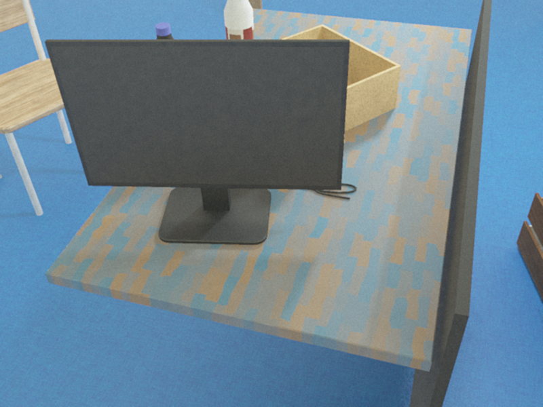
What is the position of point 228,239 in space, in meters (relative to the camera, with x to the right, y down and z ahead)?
(-0.085, 0.072, 1.176)

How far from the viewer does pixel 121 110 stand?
1081 millimetres

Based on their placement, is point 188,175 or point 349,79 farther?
point 349,79

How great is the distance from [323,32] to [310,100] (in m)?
0.670

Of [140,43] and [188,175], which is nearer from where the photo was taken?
[140,43]

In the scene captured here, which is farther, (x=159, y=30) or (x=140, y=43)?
(x=159, y=30)

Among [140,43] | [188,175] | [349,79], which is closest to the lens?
[140,43]

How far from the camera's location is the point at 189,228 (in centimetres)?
120.4

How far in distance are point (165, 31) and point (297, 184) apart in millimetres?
415

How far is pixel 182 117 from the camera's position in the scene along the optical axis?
1082 mm

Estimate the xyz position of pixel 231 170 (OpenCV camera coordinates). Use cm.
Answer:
(-7.7, -6.4, 115.6)

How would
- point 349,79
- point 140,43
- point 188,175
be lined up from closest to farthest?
point 140,43 < point 188,175 < point 349,79

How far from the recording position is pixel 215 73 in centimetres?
101.8

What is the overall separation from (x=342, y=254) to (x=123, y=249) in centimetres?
43.1

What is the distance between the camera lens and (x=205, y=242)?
1.178 metres

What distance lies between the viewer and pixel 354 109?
4.716 ft

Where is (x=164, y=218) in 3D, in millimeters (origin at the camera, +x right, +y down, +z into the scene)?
(-220, 31, 1228)

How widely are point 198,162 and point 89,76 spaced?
25.2 centimetres

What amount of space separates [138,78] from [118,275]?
1.212ft

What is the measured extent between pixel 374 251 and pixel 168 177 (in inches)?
16.84

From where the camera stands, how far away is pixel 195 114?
1077mm

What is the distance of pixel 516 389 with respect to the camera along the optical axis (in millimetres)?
1900

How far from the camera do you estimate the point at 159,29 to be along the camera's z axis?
47.79 inches
